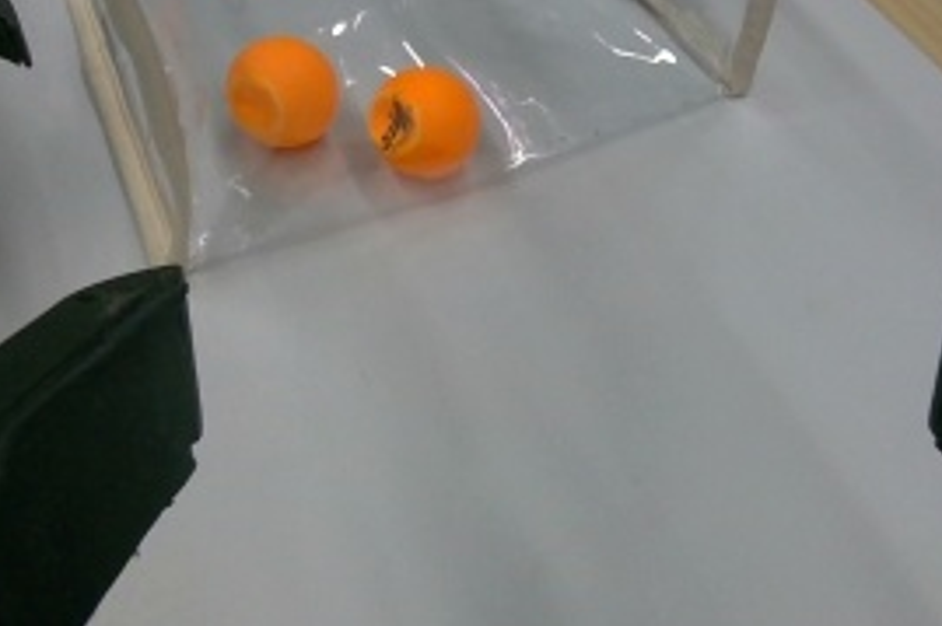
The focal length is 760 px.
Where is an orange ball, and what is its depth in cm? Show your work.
Location: (281, 71)
Opposite edges: (225, 92), (337, 92)
Size in the image = 337 − 225 = 112 px
Actual size ≈ 4.0 cm
Depth = focal length × actual size / size in the image = 760 × 4.0 / 112 = 27.1 cm
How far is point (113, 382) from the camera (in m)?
0.07
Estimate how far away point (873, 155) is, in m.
0.32
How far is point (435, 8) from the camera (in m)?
0.34
